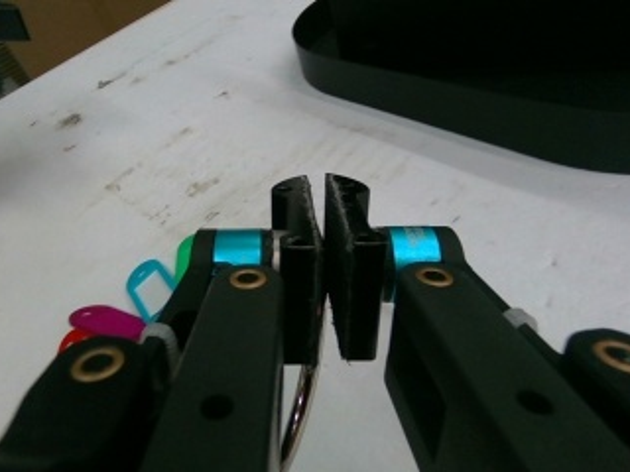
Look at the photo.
1. quick check: the spot at pixel (113, 325) or the spot at pixel (103, 217) closer to cam? Format: JSON
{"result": "spot at pixel (113, 325)"}
2. Find the distance between the spot at pixel (426, 118) and the camera. Answer in cm. Format: JSON
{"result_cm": 24.5}
3. Give the pixel coordinates of any tags. Format: JSON
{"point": [150, 286]}
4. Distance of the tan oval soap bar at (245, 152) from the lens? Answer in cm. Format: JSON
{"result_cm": null}
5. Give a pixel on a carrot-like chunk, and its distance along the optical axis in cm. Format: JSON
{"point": null, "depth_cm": null}
